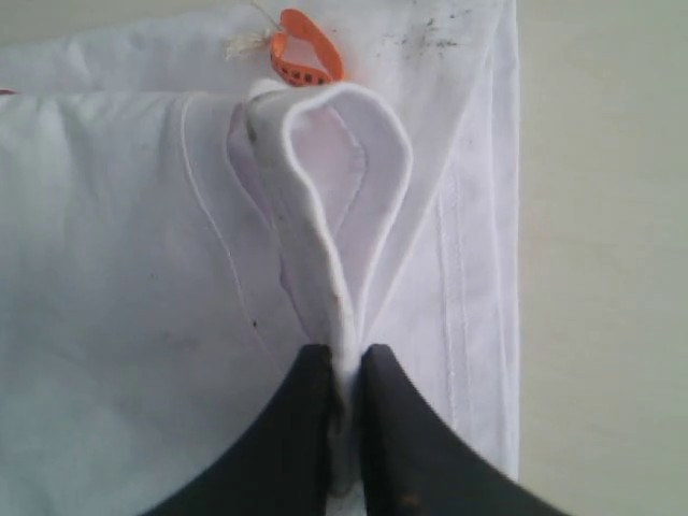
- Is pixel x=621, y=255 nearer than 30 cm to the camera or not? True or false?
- true
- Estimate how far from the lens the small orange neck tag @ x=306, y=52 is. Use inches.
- 7 in
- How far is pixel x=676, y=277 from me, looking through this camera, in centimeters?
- 17 cm
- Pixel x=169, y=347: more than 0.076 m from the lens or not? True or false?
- true
